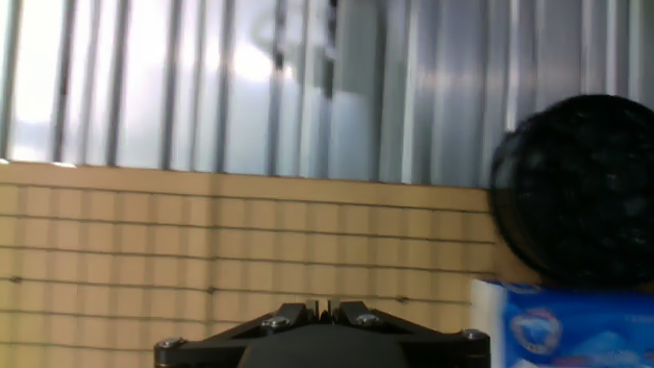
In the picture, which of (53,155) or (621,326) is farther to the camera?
(53,155)

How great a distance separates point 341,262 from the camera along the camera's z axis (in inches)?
13.79

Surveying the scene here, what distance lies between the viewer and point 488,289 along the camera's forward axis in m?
0.324

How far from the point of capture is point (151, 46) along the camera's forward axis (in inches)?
14.17

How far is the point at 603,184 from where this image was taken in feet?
1.065

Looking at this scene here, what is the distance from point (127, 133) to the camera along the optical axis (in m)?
0.356

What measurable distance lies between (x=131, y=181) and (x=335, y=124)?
15.7cm

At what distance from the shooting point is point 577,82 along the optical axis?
1.210ft

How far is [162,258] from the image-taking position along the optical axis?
0.347m

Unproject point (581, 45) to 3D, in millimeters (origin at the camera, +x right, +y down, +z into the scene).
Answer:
(201, -109, 370)

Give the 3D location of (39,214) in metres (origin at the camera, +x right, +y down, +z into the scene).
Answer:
(-0.209, 0.022, 0.346)

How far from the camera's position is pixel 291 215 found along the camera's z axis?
0.351m

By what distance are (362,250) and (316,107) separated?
0.114 m

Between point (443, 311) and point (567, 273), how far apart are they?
0.293 feet

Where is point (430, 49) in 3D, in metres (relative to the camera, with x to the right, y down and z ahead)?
(0.081, -0.105, 0.367)

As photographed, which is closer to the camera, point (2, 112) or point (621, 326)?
point (621, 326)

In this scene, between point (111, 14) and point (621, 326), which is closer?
point (621, 326)

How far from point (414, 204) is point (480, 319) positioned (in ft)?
0.302

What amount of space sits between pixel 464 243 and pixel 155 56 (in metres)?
0.273

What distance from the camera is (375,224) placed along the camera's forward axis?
353 millimetres

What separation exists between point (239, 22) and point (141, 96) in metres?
0.093
